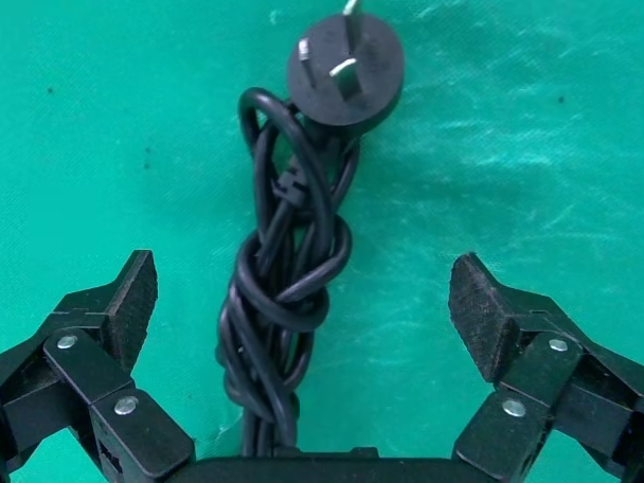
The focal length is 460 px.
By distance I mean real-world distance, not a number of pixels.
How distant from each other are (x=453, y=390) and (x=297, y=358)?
59 mm

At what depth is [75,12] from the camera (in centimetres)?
15.6

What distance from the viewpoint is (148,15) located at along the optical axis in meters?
0.154

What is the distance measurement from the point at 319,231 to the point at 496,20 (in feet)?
0.272

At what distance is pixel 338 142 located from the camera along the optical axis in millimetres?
136

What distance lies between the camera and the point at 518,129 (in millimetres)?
149

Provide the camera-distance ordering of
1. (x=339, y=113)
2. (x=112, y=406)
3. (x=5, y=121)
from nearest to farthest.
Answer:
(x=112, y=406), (x=339, y=113), (x=5, y=121)

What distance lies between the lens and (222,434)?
0.189m

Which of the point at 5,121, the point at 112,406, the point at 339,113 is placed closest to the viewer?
the point at 112,406

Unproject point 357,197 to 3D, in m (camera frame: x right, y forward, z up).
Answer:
(0.012, 0.157, 0.015)

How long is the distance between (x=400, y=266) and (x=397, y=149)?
0.130 ft

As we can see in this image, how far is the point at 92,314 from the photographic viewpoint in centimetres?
11.4

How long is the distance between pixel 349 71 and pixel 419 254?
7.1cm

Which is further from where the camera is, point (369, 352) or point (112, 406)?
point (369, 352)

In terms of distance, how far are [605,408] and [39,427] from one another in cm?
12.3

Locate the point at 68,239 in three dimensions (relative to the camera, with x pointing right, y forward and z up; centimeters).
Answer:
(-10.1, 17.4, 0.1)

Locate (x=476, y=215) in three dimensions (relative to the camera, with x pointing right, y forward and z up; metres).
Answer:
(0.050, 0.156, 0.008)

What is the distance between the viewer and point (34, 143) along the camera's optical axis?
167mm

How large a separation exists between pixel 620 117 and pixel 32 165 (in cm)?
20.3

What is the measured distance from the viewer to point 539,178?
0.152 meters

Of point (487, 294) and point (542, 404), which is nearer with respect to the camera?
point (542, 404)

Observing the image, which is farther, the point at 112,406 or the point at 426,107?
the point at 426,107

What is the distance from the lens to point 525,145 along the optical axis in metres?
0.150
